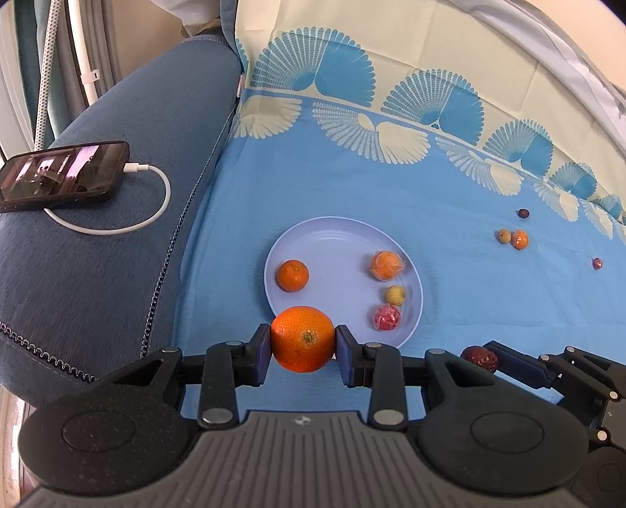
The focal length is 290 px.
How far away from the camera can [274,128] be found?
0.548 m

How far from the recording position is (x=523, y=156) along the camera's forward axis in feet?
2.026

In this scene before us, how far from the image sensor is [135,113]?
0.893 ft

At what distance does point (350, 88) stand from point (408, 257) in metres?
0.412

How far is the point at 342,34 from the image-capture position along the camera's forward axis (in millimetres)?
462

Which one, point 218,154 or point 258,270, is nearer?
point 258,270

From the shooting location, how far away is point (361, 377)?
0.320 ft

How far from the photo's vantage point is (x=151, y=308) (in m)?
0.259

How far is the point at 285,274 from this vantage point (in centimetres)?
33.5

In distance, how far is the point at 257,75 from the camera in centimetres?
51.1

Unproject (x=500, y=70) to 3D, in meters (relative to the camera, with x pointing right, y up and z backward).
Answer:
(0.470, 0.458, -0.465)

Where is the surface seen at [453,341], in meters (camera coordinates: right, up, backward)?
(0.199, -0.108, -0.343)

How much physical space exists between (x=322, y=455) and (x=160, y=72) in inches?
19.81

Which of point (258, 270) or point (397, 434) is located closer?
point (397, 434)

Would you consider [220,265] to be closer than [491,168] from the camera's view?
Yes

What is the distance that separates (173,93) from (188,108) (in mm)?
34

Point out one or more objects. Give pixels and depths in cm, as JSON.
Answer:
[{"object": "small yellowish fruit", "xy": [395, 294], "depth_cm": 34.6}, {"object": "blue patterned cloth", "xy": [449, 187], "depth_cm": 52.8}, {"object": "small wrapped orange fruit", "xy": [519, 239], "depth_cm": 45.6}, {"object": "small mandarin", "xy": [291, 275], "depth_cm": 33.4}, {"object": "plastic-wrapped orange fruit", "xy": [387, 266], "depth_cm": 35.9}, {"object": "red wrapped fruit", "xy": [387, 317], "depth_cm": 32.6}]

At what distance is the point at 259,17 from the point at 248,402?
66.3 cm
